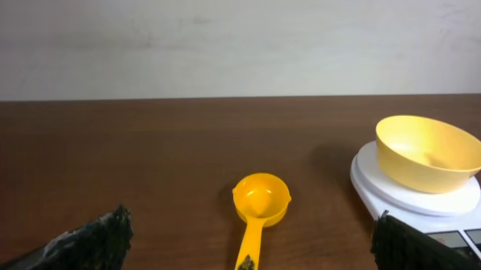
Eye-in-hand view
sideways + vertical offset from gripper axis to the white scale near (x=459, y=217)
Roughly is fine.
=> It's 9 inches right and 6 inches down in the gripper's frame.
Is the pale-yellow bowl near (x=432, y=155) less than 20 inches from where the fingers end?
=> Yep
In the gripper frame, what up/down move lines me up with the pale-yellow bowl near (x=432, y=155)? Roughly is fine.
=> Move 4 inches down.
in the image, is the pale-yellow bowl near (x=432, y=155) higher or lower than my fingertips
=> The pale-yellow bowl near (x=432, y=155) is higher in the image.
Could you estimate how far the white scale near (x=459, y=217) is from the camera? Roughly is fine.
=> I'd say 11 inches.
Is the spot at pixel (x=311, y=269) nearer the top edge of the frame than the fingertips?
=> Nope.
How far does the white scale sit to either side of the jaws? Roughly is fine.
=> Roughly 9 inches right.
